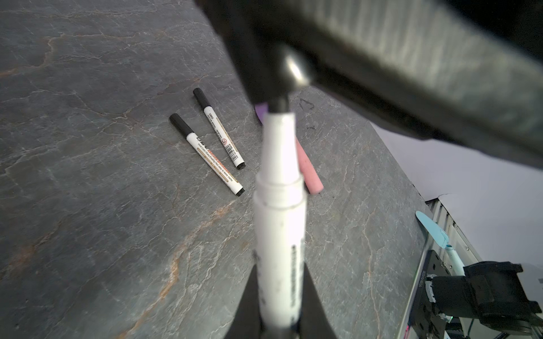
Along the viewing direction, how far away is the capped pen @ (205, 153)? I need it in mm. Roughly is fine.
roughly 258 mm

i need the depth for the surface at (459, 198)
I need it in mm. Roughly is fine.
roughly 576 mm

Can you tell how far the pink-handled scoop @ (310, 173) is from the camera? I need it in mm. Roughly is fine.
roughly 326 mm

What distance is the surface at (173, 151) from the camera at? I need it in mm. Roughly is fine.
roughly 250 mm

I'd like the distance from the camera to the surface at (485, 193). I need it in mm. Roughly is fine.
roughly 537 mm

So which is further, the surface at (399, 174) or the surface at (369, 311)?
the surface at (399, 174)

